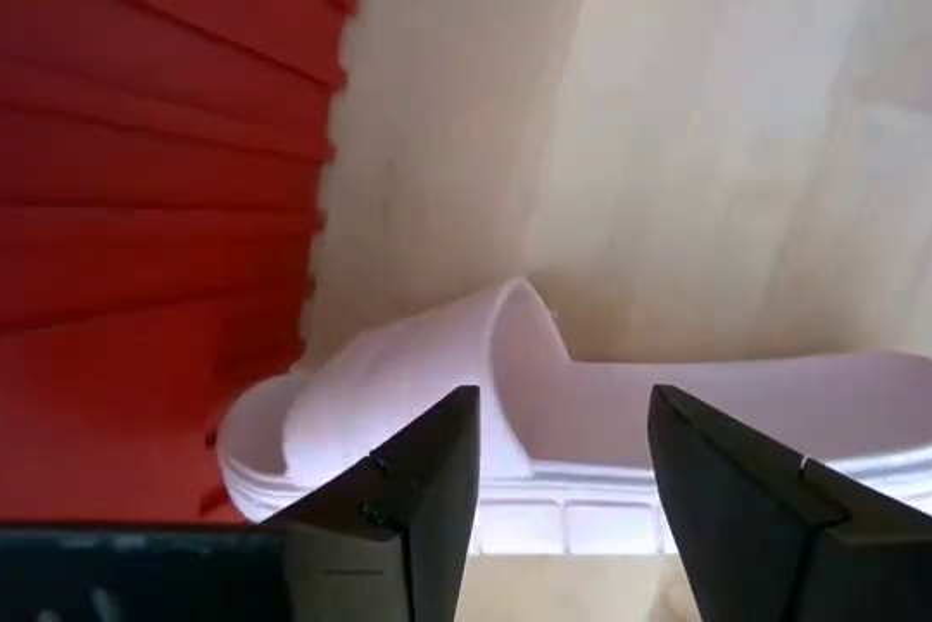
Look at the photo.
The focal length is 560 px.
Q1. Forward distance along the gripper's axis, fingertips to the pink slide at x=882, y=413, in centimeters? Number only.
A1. 3.7

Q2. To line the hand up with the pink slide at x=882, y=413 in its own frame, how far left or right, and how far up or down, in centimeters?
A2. right 9.5, then down 2.1

